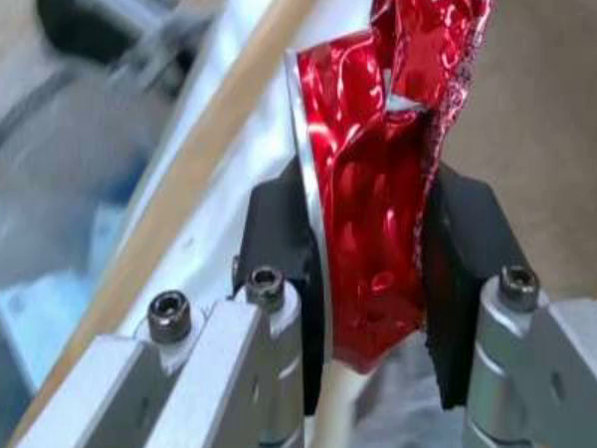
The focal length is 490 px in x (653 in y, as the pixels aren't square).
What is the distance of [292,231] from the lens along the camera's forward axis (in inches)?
4.04

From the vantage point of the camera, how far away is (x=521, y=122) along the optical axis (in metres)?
0.763

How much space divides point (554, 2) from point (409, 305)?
1.002 meters

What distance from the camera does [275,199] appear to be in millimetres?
111

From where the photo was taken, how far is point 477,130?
749mm

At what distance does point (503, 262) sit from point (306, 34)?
0.127 meters

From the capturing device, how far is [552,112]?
78.0cm

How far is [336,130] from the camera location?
0.345 feet

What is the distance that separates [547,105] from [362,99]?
2.640 ft

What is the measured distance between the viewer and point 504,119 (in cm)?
76.2

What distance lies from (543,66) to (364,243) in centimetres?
86.5

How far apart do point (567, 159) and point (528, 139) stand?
6.3cm

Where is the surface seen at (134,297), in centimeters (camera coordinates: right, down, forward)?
(-6.8, 2.2, 20.5)

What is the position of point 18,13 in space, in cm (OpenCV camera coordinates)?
(-42.9, -24.3, 73.8)

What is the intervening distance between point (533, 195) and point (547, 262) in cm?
8.7

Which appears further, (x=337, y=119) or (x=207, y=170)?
(x=207, y=170)

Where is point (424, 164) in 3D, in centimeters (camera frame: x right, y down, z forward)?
(2.8, -1.0, 10.6)

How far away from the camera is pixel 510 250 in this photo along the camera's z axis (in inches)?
3.66

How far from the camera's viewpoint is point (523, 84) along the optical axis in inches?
31.64
